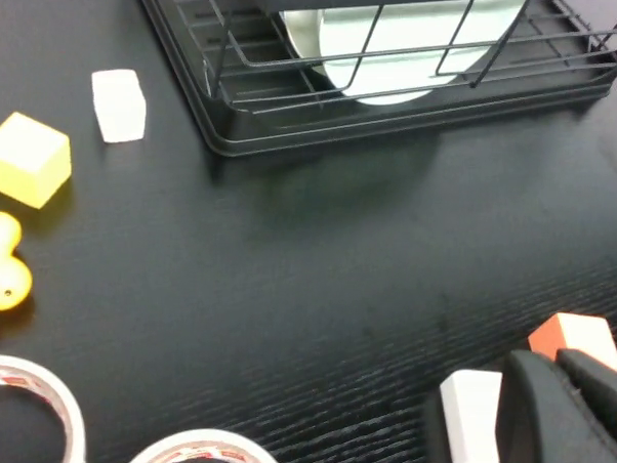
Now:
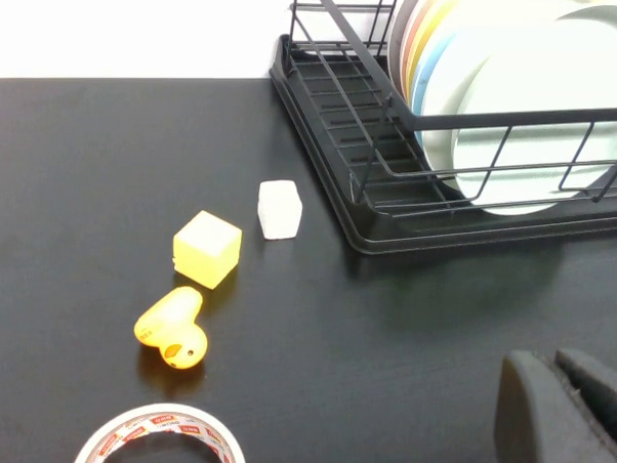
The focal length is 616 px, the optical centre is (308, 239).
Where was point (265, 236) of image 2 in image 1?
[105, 139]
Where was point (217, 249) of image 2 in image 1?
[38, 163]
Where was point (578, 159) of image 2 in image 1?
[455, 41]
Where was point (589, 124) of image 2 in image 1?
[469, 1]
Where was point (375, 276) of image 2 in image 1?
[238, 181]
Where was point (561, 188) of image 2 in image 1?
[437, 73]
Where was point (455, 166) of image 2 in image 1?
[322, 53]
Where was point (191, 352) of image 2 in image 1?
[8, 292]
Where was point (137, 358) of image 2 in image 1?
out of view
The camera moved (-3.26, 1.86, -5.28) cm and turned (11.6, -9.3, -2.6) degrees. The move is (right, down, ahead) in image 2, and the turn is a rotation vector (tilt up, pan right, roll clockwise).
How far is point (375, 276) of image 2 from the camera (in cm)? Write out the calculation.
Match in image 1: (238, 181)
Lens distortion: small
Without the rotation = (238, 181) rotated by (-11.6, 9.3, 2.6) degrees = (338, 306)
Disparity in x = 338 - 375 = -37 px
Pixels from centre = 338 - 308 = 30 px
Depth = (focal length * move right - pixels from centre * move ahead) / disparity = (616 * (-3.26) - 30 * (-5.28)) / (-37) = (-2008.16 - (-158.4)) / (-37) = -1849.76 / (-37) = 50.0 cm
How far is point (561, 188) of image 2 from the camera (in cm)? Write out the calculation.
Match in image 1: (437, 73)
Lens distortion: small
Without the rotation = (437, 73) rotated by (-11.6, 9.3, 2.6) degrees = (545, 205)
Disparity in y = 205 - 188 = 17 px
Pixels from centre = 205 - 239 = -34 px
Depth = (focal length * move down - pixels from centre * move ahead) / disparity = (616 * 1.86 - (-34) * (-5.28)) / 17 = (1145.76 - 179.52) / 17 = 966.24 / 17 = 56.8 cm
